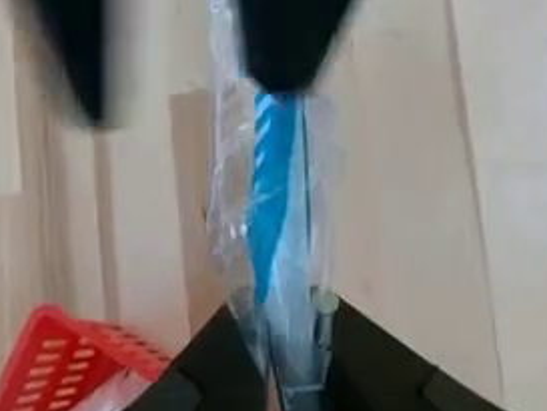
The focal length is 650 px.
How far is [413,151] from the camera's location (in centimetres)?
28.2

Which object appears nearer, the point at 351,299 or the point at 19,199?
the point at 351,299

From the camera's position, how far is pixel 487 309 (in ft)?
0.890

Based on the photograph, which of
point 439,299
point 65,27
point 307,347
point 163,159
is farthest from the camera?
point 163,159

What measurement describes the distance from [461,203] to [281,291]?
0.203m

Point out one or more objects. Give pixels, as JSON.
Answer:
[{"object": "clear-wrapped blue stick", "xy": [271, 209]}]

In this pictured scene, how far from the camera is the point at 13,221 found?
331 millimetres

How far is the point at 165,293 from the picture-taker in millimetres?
307

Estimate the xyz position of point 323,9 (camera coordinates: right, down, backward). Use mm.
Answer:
(5, -20, -68)

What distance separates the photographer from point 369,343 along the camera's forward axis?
0.083 m

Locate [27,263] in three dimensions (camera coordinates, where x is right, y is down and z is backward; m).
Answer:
(-0.128, 0.030, -0.328)

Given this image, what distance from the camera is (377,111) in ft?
0.938

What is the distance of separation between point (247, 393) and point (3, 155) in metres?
0.304

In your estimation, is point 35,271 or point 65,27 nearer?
point 65,27

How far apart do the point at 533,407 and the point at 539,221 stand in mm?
74

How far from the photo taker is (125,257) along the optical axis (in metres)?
0.313

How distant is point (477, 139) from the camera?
0.903 ft

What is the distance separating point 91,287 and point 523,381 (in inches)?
7.83
